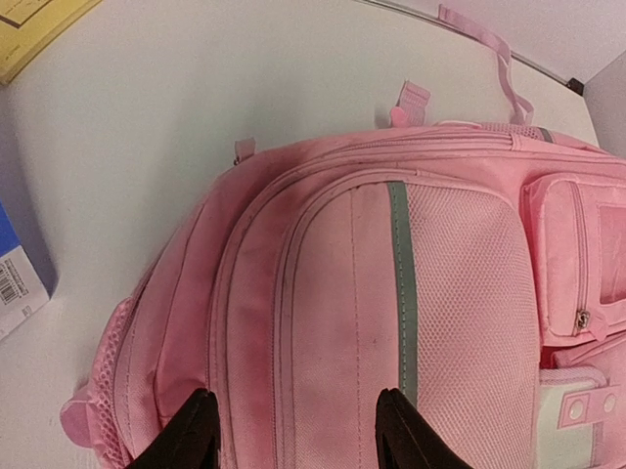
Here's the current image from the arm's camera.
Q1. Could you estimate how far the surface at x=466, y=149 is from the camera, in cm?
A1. 17.3

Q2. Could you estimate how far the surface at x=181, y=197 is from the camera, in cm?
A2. 22.4

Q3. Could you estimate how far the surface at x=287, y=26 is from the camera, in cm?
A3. 28.6

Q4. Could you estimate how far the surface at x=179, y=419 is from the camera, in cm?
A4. 6.8

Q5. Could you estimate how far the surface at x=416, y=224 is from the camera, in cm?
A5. 14.8

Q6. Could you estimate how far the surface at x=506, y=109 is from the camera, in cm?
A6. 30.7

